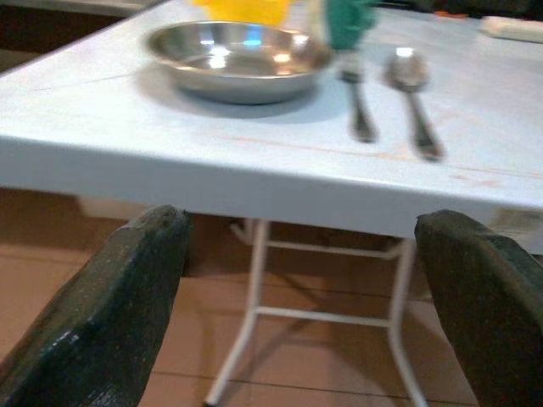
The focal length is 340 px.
depth to the dish @ x=238, y=55 (metres): 0.321
spatial distance pixel x=92, y=267 to the dish @ x=238, y=55 (metres): 0.297
Euclidean distance pixel x=404, y=253 to pixel x=272, y=155 (metres): 0.705
pixel x=272, y=155 camera distance (metres): 0.195
depth at pixel x=225, y=60 (metres): 0.313
pixel x=225, y=60–pixel x=527, y=227 distance (metres): 0.265
camera depth of pixel x=404, y=253 (metres): 0.810
